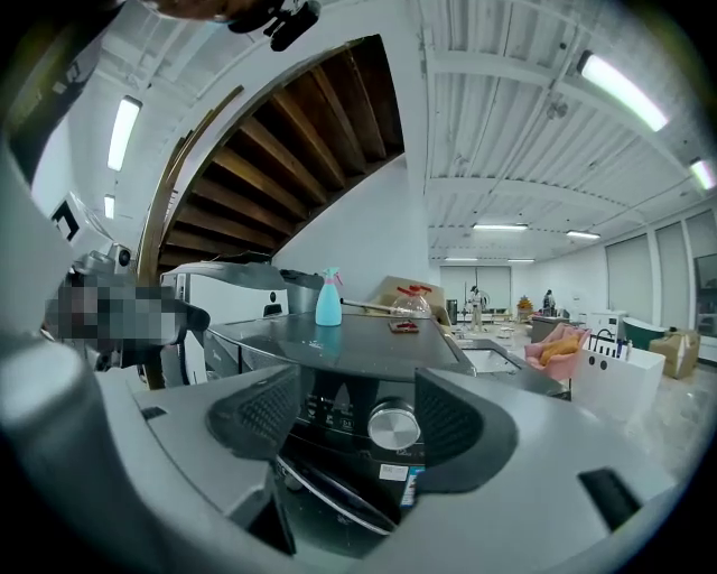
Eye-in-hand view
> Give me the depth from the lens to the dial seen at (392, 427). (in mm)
158 millimetres
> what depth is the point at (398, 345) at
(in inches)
9.8 inches
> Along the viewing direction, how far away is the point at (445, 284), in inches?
230.4 inches
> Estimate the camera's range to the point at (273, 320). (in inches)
19.8 inches
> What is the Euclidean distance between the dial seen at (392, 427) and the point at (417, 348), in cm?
11.7 centimetres
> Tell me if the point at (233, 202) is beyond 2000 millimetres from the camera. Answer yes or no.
No
